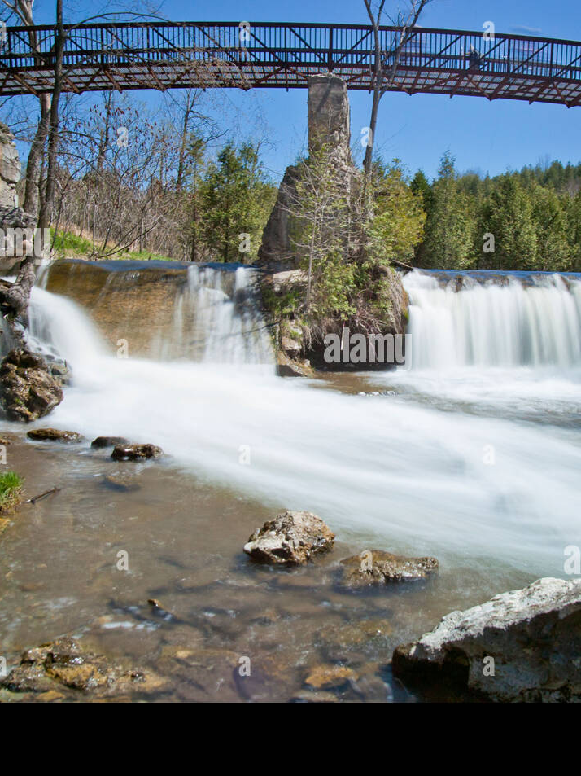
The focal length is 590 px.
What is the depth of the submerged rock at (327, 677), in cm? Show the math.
Endpoints: (305, 678), (357, 677)
Physical span ≈ 28.0 cm
Span in pixels = sqrt((357 - 305)^2 + (678 - 677)^2) = 52 px
Depth = focal length * physical span / span in pixels = 590 * 28.0 / 52 = 317.7 cm
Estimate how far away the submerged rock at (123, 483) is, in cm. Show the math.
Endpoints: (103, 478), (140, 487)
Physical span ≈ 39.4 cm
Span in pixels = sqrt((140 - 103)^2 + (487 - 478)^2) = 38 px
Depth = focal length * physical span / span in pixels = 590 * 39.4 / 38 = 611.7 cm
